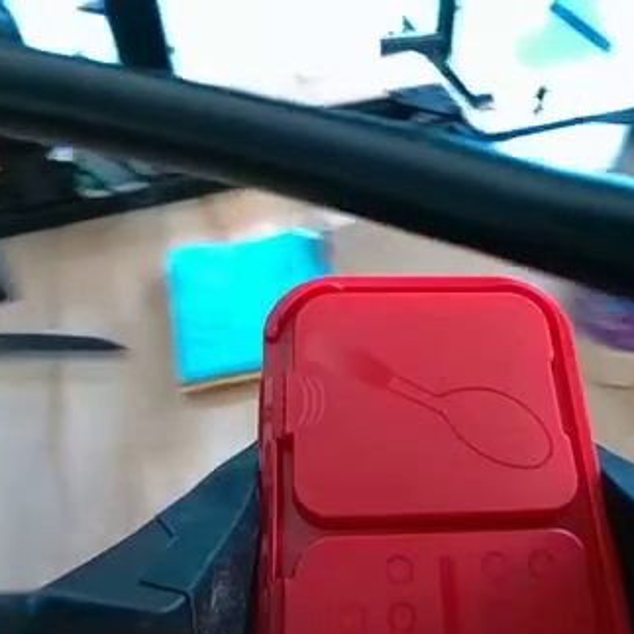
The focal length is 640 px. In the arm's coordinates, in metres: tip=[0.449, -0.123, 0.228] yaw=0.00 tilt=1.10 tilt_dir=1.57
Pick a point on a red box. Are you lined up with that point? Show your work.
Red box: pixel (426, 472)
Going straight down, the gripper lands at: (425, 464)
Error right in the picture ≈ -0.002 m
Error up in the picture ≈ -0.014 m
Picture right, in the arm's axes = (cos(yaw), sin(yaw)) = (cos(0.00), sin(0.00)) = (1.000, 0.000)
Picture up, in the arm's axes = (-sin(yaw), cos(yaw)) = (0.000, 1.000)
Move = error right × picture right + error up × picture up = -0.002 × (1.000, 0.000) + (-0.014) × (0.000, 1.000) = (-0.002, -0.014) m
New position = tip + move = (0.449, -0.123) + (-0.002, -0.014) = (0.447, -0.137) m
Length of the move = √((-0.002)² + (-0.014)²) = 0.014 m
Lined up (within 0.02 m)? 0.014 < 0.02, so yes
